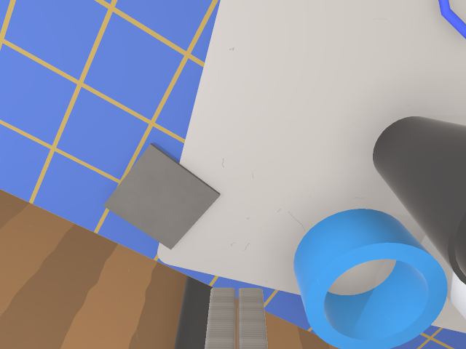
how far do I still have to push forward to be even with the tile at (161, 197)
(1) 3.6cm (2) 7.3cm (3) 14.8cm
3
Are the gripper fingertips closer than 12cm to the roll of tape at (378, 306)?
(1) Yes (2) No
2
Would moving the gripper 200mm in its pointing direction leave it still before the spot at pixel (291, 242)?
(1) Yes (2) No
2
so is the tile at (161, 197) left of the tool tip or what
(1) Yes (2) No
1
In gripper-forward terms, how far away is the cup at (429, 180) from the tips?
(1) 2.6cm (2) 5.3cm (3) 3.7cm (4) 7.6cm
4
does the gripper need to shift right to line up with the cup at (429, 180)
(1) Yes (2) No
1
